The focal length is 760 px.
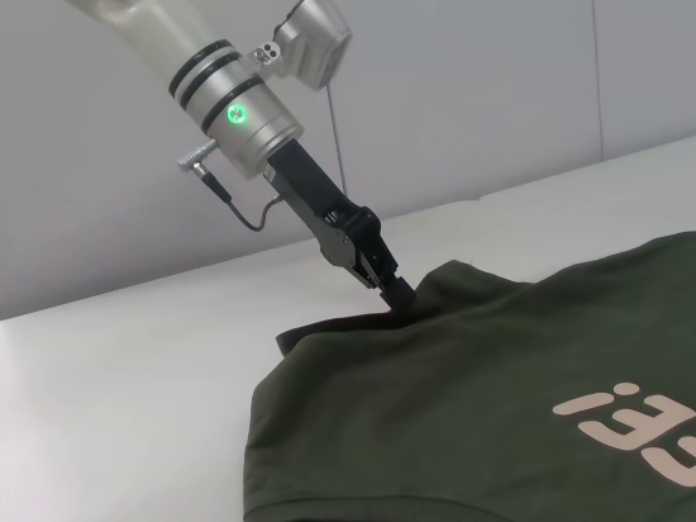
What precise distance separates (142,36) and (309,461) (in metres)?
0.323

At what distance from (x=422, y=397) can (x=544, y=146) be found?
651mm

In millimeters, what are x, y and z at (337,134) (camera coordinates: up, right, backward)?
(150, -13, -911)

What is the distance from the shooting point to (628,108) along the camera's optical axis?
1057 mm

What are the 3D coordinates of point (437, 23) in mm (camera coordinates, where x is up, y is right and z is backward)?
(289, 108, -929)

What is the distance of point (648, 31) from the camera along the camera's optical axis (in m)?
1.043

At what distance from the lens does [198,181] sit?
863 millimetres

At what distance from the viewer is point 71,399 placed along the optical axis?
555 millimetres

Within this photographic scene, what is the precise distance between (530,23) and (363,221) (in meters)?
0.555

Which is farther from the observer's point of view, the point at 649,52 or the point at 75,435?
the point at 649,52

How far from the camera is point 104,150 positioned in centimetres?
82.1

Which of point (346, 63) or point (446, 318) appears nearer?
point (446, 318)

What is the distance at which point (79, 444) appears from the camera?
1.592 ft

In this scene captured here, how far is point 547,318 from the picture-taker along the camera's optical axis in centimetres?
53.2

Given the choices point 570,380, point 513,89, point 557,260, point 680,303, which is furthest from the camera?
point 513,89

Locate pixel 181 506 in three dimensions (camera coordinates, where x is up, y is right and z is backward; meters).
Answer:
(-0.125, -0.085, -0.399)

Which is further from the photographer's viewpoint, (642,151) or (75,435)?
(642,151)

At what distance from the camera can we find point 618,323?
20.00 inches

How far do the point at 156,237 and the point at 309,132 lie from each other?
8.37 inches

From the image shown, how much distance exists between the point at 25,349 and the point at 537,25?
2.333 ft

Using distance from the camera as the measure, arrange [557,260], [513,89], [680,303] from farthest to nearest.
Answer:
[513,89], [557,260], [680,303]

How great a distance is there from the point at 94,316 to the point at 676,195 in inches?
23.98

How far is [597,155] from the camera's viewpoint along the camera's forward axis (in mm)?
1054
